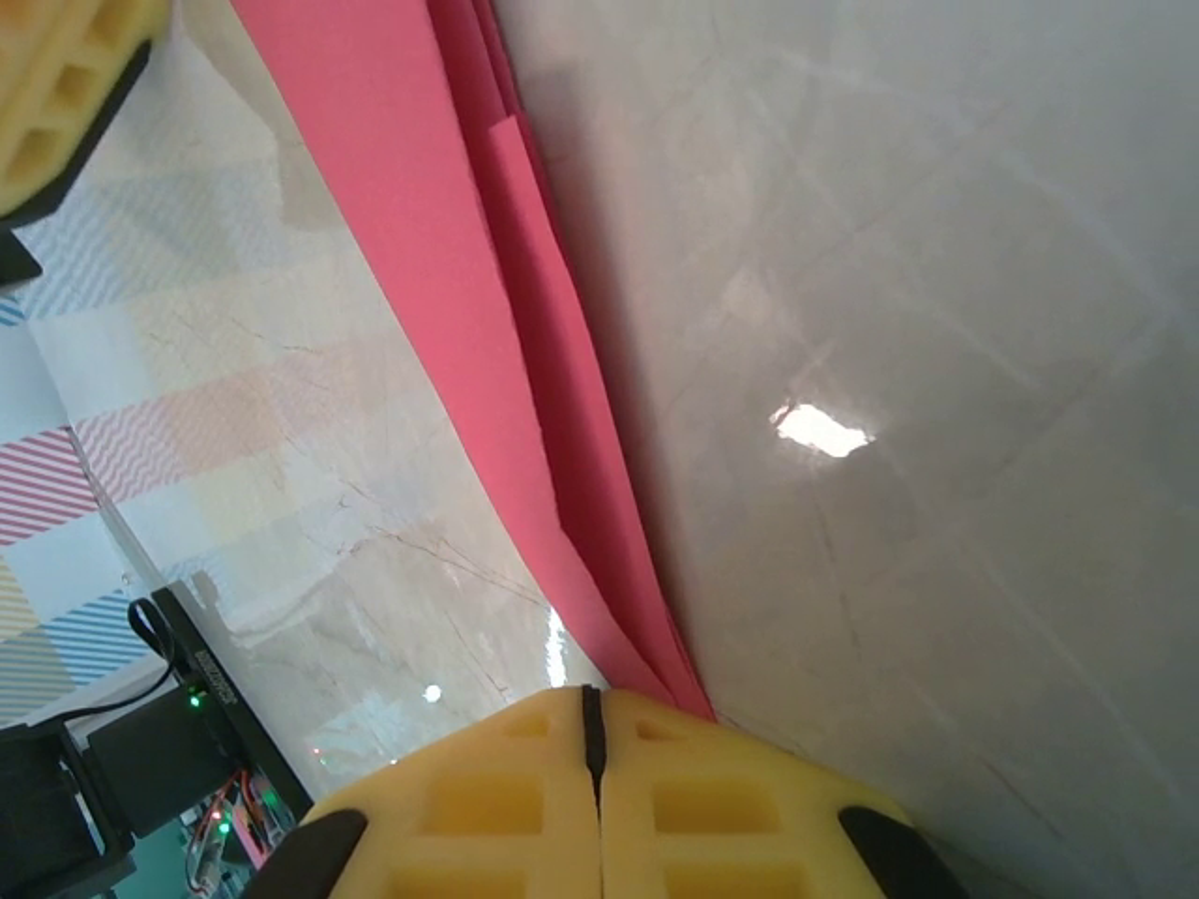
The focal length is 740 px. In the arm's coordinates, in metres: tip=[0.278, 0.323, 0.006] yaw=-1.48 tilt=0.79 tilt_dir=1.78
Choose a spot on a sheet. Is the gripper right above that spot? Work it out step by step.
Sheet: pixel (469, 300)
Spot straight below the gripper: (616, 717)
Offset right in the picture ~ -0.018 m
Offset up in the picture ~ 0.052 m
Picture right, in the arm's axes = (cos(yaw), sin(yaw)) = (cos(-1.48), sin(-1.48)) = (0.091, -0.996)
Picture up, in the arm's axes = (-sin(yaw), cos(yaw)) = (0.996, 0.091)
Move = offset right * picture right + offset up * picture up = -0.018 * (0.091, -0.996) + 0.052 * (0.996, 0.091) = (0.050, 0.023) m
Goal = tip + move = (0.278, 0.323) + (0.050, 0.023) = (0.328, 0.346) m
Length of the move = sqrt(0.050**2 + 0.023**2) = 0.055 m
Lined up (within 0.02 m)? 0.055 >= 0.02, so no
